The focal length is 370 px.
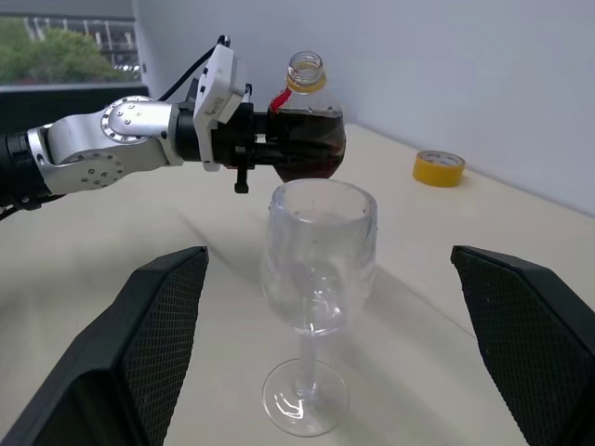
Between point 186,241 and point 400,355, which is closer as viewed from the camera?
point 400,355

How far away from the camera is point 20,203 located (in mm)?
335

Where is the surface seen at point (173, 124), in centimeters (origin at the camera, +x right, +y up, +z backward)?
(-10.9, 9.1, -33.3)

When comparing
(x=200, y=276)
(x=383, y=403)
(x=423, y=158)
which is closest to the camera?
(x=200, y=276)

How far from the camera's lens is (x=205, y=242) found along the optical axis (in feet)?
1.568

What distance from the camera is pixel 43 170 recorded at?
321mm

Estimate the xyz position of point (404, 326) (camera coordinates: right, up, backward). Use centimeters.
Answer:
(11.3, -10.4, -36.5)

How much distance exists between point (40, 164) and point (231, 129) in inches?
6.76

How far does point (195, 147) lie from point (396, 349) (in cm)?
26.5

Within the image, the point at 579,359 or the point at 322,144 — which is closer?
the point at 579,359

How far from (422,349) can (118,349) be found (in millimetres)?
334

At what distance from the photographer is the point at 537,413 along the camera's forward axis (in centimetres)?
6.8

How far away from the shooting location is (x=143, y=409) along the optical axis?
2.47 inches

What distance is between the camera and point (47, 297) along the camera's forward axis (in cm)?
38.4

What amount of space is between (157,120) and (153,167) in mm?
48

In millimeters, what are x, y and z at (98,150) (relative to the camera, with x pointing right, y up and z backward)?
(-172, 64, -321)

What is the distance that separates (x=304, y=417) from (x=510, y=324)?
0.244m

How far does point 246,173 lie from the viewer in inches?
13.89

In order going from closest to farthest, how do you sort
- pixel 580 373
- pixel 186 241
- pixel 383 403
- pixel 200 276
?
pixel 580 373
pixel 200 276
pixel 383 403
pixel 186 241

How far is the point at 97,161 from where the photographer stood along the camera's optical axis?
328 mm

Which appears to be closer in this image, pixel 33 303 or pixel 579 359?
pixel 579 359

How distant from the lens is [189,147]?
340 mm
